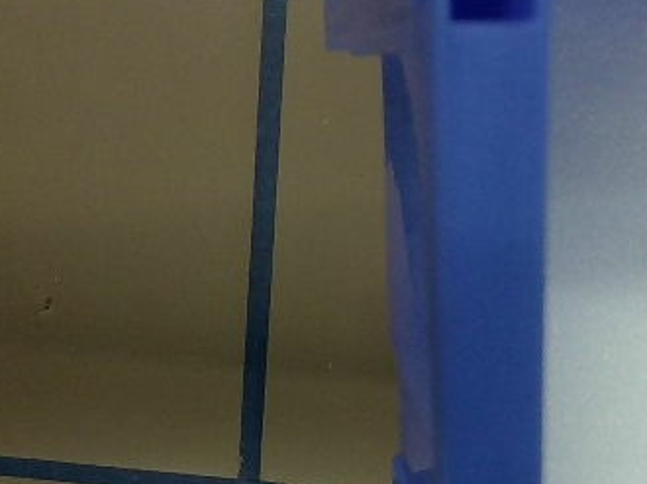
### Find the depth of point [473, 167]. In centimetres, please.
9 centimeters

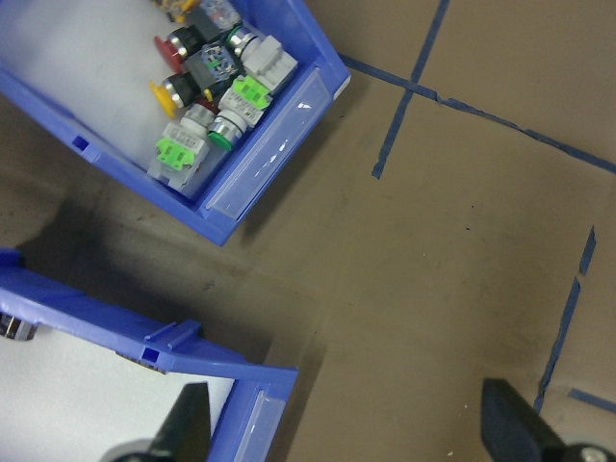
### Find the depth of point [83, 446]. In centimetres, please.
41 centimeters

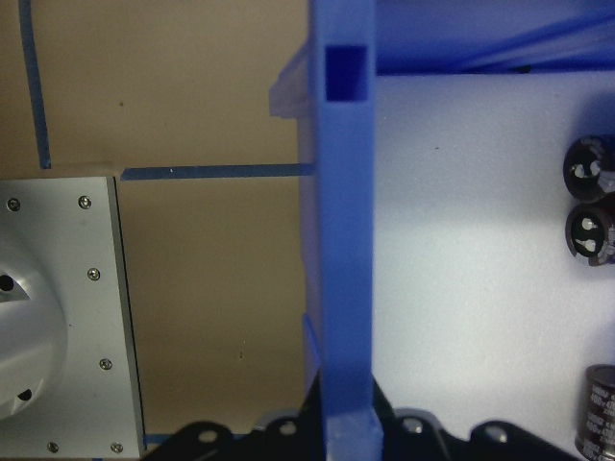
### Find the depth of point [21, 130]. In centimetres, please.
36 centimeters

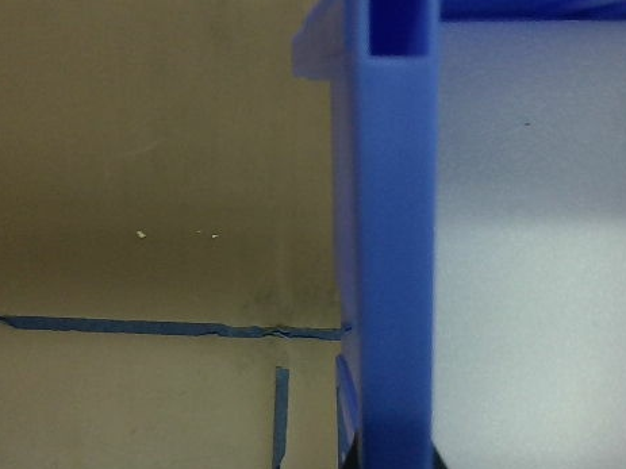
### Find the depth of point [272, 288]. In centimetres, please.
45 centimeters

